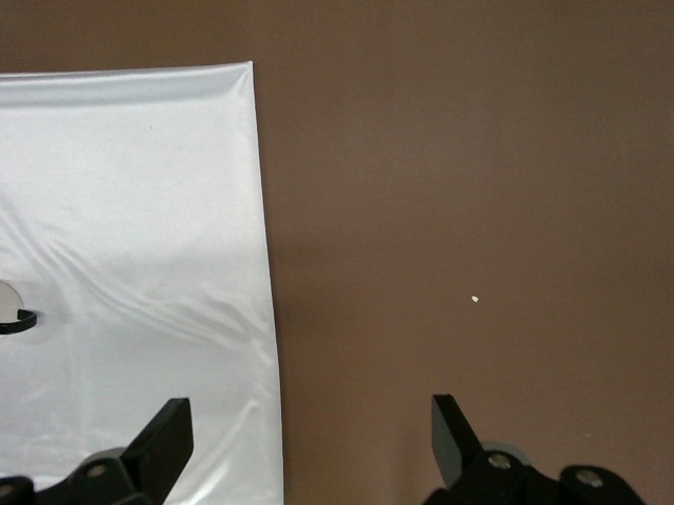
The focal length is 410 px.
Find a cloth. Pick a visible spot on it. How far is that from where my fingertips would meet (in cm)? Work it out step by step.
Where the fingertips would meet: at (312, 402), depth ≈ 16.4 cm
Cloth: at (134, 242), depth ≈ 58.5 cm
Ahead = object depth - fingertip depth = 58.5 - 16.4 = 42.1 cm
Right of the fingertips ≈ -28.5 cm
Down from the fingertips ≈ -7.7 cm
Straight-line distance = sqrt(ahead^2 + right^2 + down^2) = sqrt(42.1^2 + (-28.5)^2 + (-7.7)^2) = 51.4 cm
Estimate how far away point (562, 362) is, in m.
0.623
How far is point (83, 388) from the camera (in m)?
0.612
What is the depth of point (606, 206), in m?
0.592
